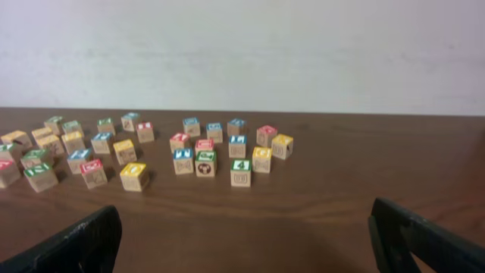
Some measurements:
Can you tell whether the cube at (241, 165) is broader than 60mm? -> No.
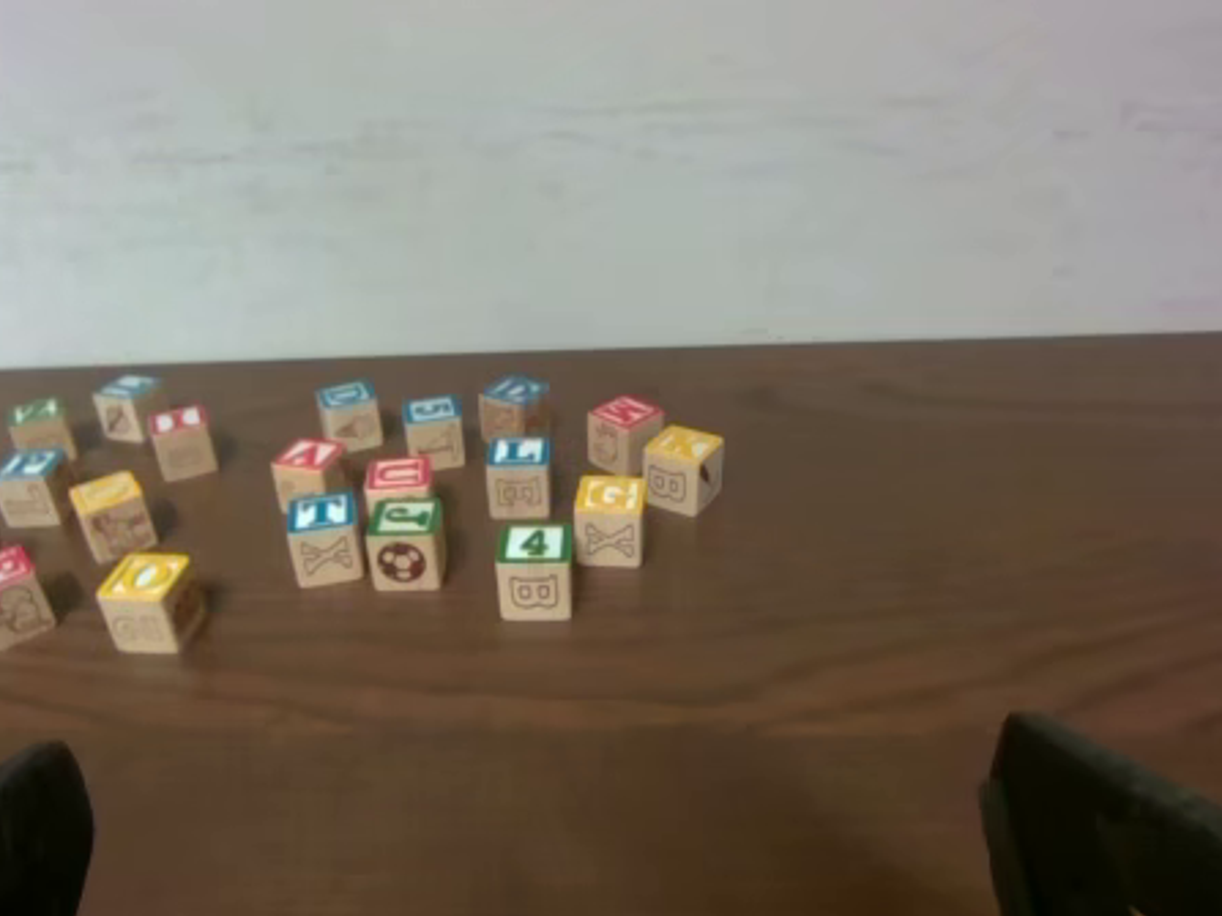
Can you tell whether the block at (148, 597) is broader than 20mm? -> Yes.
